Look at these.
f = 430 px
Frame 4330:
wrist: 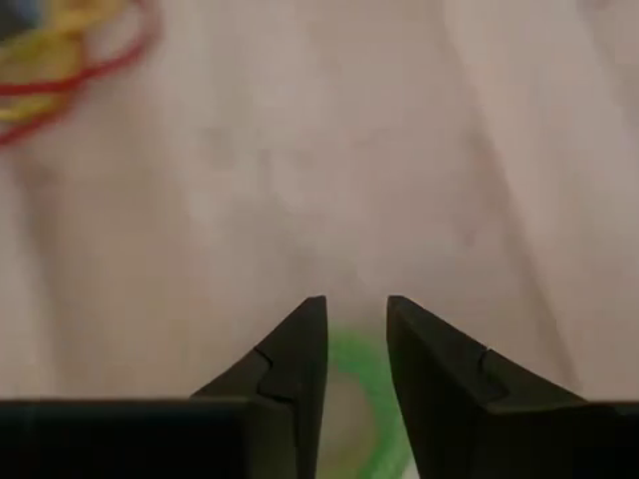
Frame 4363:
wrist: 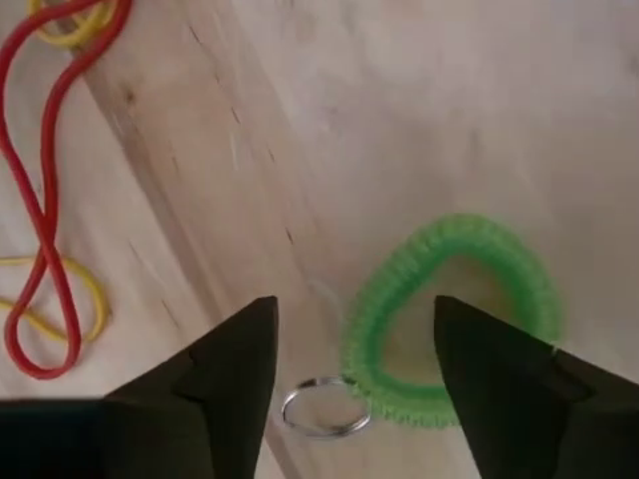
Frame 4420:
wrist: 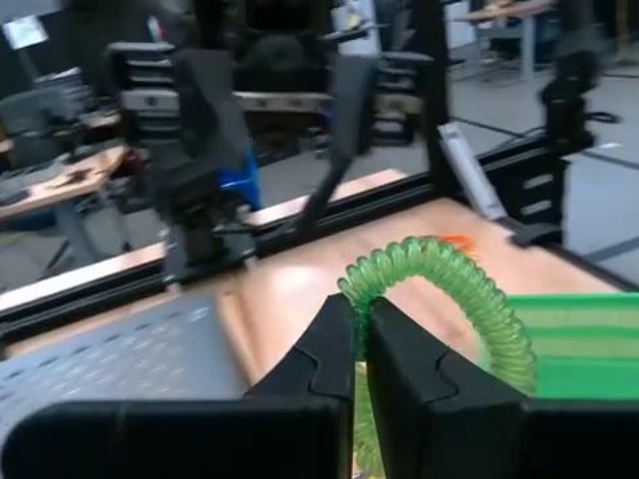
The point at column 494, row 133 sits 348.6 centimeters from the camera.
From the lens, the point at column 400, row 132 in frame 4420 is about 27.9 centimeters away.
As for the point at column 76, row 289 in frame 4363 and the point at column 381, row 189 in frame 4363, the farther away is the point at column 76, row 289 in frame 4363.
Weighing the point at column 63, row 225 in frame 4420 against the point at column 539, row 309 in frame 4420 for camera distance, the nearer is the point at column 539, row 309 in frame 4420.
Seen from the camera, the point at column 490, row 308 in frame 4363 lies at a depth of 10.7 centimeters.
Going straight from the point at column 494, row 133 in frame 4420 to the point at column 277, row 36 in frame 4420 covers 361.9 centimeters.
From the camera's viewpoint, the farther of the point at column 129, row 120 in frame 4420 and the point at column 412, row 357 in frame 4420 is the point at column 129, row 120 in frame 4420.
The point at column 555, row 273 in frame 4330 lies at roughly 12.7 centimeters from the camera.
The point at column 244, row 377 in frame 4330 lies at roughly 6.6 centimeters from the camera.
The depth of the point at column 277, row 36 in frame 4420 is 25.1 centimeters.
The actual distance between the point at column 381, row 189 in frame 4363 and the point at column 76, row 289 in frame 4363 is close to 9.5 centimeters.
